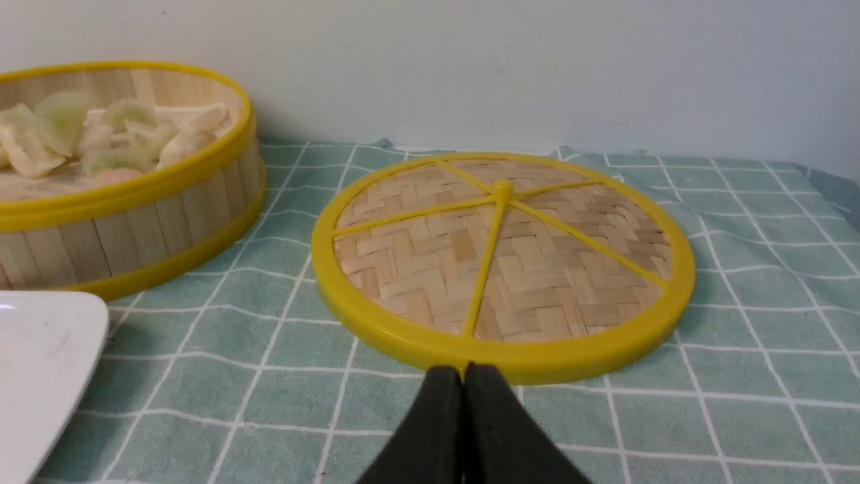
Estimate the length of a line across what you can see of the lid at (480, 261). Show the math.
True span: about 24.6 cm
Opposite edges: (313, 233), (689, 298)
Apparent span = sqrt((689 - 313)^2 + (298 - 233)^2) = 382 px
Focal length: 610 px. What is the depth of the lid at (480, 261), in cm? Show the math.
Depth = focal length * true span / apparent span = 610 * 24.6 / 382 = 39.3 cm
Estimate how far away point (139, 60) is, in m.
0.55
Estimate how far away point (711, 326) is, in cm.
36.9
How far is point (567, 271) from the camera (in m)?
0.37
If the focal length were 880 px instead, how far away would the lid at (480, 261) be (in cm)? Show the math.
Depth = focal length * true span / apparent span = 880 * 24.6 / 382 = 56.7 cm
